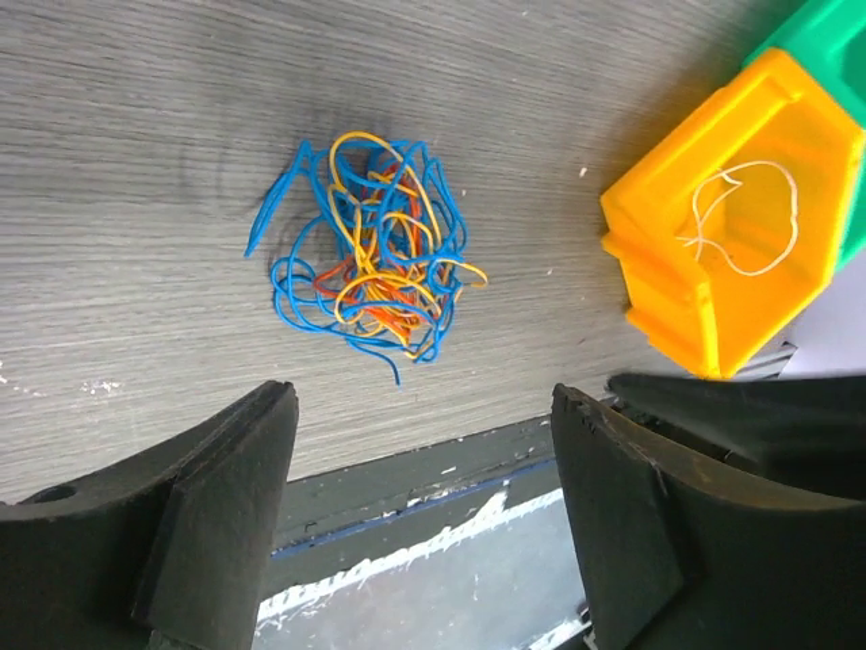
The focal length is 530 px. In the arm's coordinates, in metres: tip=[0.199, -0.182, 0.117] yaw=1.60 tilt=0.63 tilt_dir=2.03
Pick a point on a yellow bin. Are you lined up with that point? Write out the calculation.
Yellow bin: at (708, 314)
Where the gripper would land if lowered vertically: (293, 257)
Error right in the picture ≈ 0.203 m
Error up in the picture ≈ -0.063 m
Picture right, in the arm's axes = (cos(yaw), sin(yaw)) = (cos(1.60), sin(1.60)) = (-0.029, 1.000)
Picture up, in the arm's axes = (-sin(yaw), cos(yaw)) = (-1.000, -0.029)
Move = error right × picture right + error up × picture up = 0.203 × (-0.029, 1.000) + (-0.063) × (-1.000, -0.029) = (0.057, 0.205) m
Goal = tip + move = (0.199, -0.182) + (0.057, 0.205) = (0.256, 0.023) m
Length of the move = √(0.057² + 0.205²) = 0.213 m
Lined up (within 0.02 m)? 0.213 ≥ 0.02, so no
